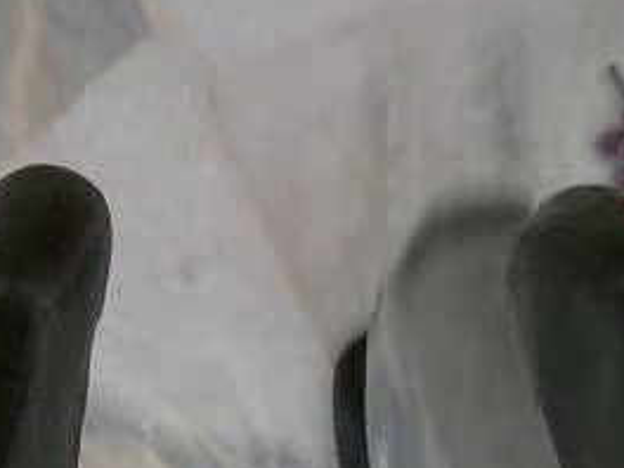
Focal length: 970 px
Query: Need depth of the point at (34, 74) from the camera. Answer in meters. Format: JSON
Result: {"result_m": 0.602}
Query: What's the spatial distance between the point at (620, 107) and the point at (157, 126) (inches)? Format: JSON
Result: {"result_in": 11.6}
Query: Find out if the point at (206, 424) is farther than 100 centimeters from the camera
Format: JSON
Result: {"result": false}
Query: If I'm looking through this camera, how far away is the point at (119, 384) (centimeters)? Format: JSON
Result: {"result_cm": 59.3}
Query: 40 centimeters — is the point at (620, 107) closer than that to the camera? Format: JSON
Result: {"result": false}
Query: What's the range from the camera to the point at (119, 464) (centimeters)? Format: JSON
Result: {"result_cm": 59.0}
